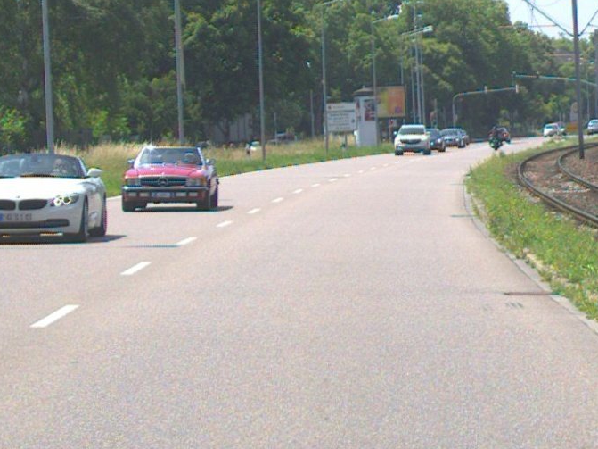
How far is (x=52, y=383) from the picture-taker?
1766 cm

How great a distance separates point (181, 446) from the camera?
14172mm

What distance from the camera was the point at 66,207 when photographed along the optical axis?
142 feet

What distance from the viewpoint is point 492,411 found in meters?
15.9

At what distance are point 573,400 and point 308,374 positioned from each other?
87.9 inches

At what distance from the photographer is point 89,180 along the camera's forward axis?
43.5 meters

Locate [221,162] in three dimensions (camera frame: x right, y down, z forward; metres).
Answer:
(-1.56, -1.25, 61.67)

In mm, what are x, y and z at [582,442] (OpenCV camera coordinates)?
(1333, 1015, 14340)

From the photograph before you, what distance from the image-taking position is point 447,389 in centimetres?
1713

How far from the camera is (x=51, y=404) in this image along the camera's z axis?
1640cm

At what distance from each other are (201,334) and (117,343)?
3.40 feet

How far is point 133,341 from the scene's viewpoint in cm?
2087

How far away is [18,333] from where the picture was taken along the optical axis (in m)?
21.8

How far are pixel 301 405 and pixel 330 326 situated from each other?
20.0 ft

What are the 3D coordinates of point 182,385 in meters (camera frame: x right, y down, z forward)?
(-0.67, 0.91, 17.56)
